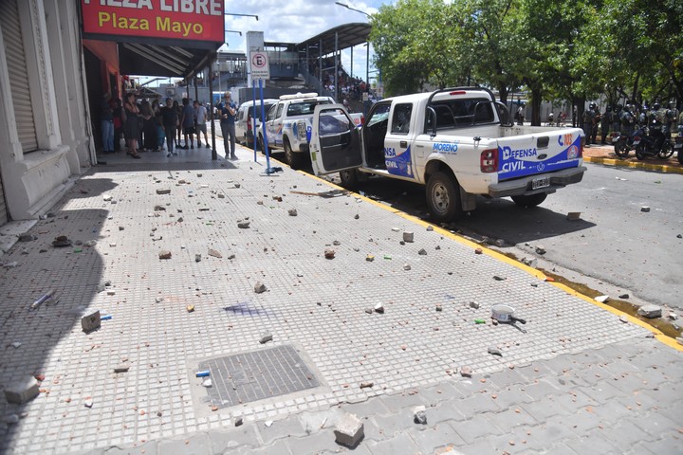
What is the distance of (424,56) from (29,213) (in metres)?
25.2

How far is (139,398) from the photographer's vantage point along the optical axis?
121 inches

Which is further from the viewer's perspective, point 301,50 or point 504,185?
point 301,50

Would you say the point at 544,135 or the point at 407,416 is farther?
the point at 544,135

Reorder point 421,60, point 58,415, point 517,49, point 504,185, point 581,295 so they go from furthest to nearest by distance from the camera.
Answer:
point 421,60
point 517,49
point 504,185
point 581,295
point 58,415

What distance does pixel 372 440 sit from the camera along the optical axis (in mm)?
2746

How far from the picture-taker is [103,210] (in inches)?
314

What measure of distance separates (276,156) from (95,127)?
6.18 m

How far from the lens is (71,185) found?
32.8ft

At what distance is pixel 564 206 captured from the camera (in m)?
8.85

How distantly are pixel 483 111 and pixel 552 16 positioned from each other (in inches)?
585

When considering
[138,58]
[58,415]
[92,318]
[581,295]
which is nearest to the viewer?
[58,415]

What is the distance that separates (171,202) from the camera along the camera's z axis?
8812 mm

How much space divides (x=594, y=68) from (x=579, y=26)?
19.9 feet

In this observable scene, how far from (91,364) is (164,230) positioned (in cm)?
367

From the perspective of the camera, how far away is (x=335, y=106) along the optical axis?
34.4 ft

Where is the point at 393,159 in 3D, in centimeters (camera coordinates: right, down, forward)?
(90, -118, 873)

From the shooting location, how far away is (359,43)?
145 ft

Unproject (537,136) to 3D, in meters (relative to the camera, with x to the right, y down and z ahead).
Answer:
(2.74, -1.27, 7.04)

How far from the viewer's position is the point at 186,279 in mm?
5098

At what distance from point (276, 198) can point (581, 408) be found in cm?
688

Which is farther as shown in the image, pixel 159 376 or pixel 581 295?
pixel 581 295

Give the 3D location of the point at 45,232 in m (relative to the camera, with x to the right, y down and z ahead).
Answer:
(-3.89, 0.07, 6.61)
